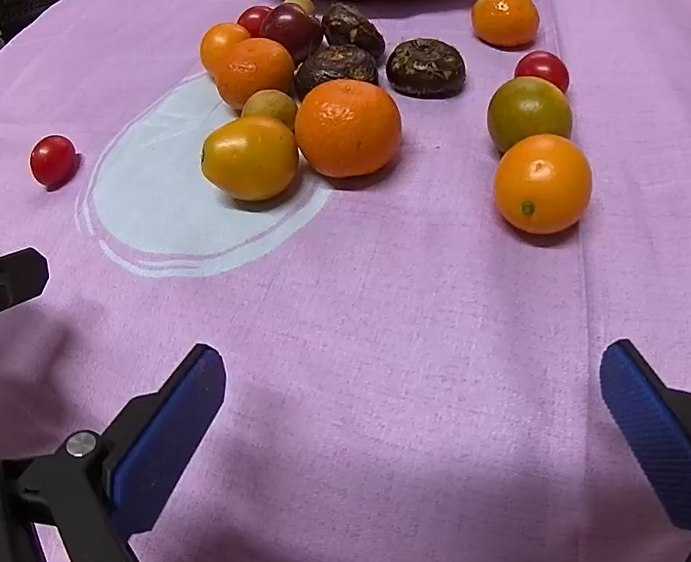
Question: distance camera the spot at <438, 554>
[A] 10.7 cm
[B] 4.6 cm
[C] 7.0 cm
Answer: A

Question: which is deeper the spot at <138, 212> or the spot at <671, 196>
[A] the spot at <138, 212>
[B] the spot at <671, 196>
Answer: A

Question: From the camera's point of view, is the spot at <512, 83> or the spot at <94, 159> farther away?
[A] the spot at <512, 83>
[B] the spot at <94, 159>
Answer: B

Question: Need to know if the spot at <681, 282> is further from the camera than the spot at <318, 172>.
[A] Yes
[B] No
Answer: B

